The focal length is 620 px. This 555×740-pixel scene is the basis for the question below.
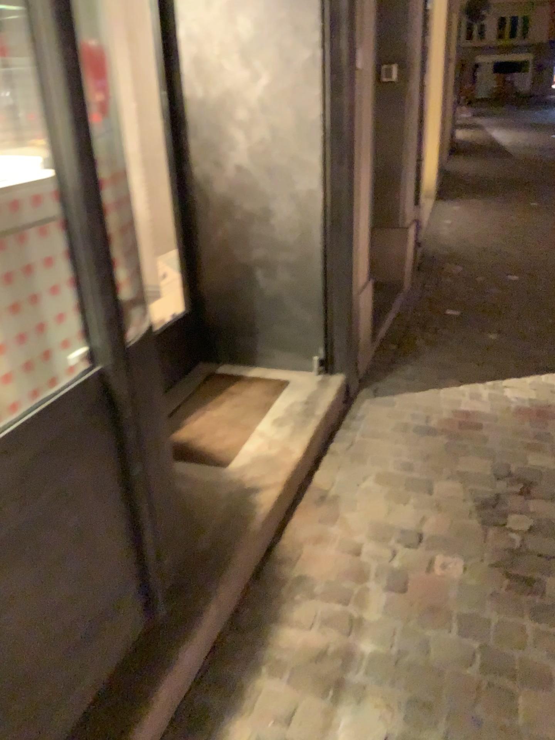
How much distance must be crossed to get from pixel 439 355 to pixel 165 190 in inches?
65.5

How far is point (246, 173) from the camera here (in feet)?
8.40

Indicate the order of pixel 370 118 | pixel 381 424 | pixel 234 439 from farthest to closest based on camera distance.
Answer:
pixel 370 118 > pixel 381 424 > pixel 234 439

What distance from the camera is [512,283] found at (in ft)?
14.9

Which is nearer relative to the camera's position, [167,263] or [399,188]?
[167,263]

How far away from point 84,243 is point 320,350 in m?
1.70

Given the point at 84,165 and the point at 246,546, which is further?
the point at 246,546

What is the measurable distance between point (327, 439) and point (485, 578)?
0.88 metres

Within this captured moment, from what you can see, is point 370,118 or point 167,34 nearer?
point 167,34

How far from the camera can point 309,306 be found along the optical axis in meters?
2.71

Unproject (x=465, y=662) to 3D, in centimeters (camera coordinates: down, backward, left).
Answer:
(75, -154, -47)

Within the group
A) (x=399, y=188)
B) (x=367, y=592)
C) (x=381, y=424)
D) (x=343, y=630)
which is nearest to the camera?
(x=343, y=630)

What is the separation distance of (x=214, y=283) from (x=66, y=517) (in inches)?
68.2

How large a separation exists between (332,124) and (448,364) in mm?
1406

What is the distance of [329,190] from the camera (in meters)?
2.52

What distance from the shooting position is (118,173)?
8.41 feet

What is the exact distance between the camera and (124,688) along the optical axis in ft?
4.52

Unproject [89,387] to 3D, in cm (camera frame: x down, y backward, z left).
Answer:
(5, -125, 38)

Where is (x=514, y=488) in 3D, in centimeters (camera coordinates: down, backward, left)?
(45, -222, -85)

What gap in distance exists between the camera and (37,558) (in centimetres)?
114

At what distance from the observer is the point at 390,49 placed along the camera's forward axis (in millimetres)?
3768

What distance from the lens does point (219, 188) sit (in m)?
2.62

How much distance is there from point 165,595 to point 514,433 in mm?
1627
